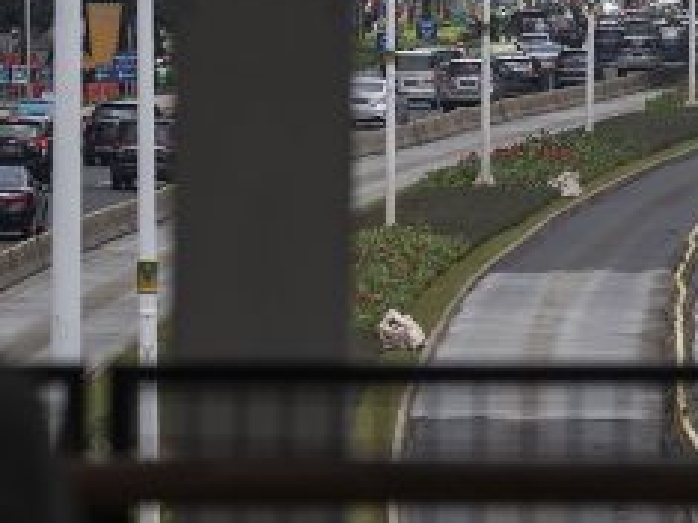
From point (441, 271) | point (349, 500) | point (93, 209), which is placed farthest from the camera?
point (93, 209)

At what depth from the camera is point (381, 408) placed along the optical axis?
337 inches

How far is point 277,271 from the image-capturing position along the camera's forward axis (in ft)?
25.8

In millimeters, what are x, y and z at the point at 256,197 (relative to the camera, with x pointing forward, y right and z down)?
(7932, -164, -114)

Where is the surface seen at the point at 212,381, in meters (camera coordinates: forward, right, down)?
(7.17, -0.22, 0.19)

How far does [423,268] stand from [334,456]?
53.4 meters

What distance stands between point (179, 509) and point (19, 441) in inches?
131

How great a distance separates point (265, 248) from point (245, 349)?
0.21 meters

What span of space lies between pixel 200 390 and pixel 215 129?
0.82 metres

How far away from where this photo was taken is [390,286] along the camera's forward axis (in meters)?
57.2

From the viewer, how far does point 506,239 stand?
69.1 meters

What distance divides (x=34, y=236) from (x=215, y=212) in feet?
207

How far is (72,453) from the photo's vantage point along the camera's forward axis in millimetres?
7246

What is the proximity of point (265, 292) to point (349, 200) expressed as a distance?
0.23 m

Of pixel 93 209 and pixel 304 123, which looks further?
pixel 93 209

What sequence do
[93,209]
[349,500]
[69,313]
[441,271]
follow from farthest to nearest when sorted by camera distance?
1. [93,209]
2. [441,271]
3. [69,313]
4. [349,500]

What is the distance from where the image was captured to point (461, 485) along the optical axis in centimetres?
687

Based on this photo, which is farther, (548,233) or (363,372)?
(548,233)

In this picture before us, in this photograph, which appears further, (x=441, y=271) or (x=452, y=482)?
(x=441, y=271)

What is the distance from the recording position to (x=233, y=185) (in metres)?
7.92

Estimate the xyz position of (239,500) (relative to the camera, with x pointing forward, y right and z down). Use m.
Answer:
(6.78, -0.17, 0.36)

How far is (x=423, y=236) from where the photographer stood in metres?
64.7

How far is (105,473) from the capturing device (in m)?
6.83
